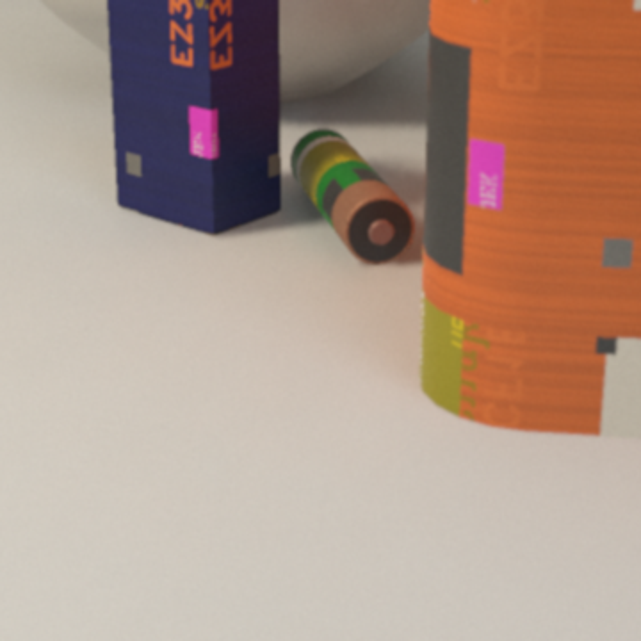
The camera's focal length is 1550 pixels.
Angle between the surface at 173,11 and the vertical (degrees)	0 degrees
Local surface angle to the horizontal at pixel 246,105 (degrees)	90 degrees
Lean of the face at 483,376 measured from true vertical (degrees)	0 degrees
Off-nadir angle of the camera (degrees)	67 degrees
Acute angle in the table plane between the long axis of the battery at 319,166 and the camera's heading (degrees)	13 degrees
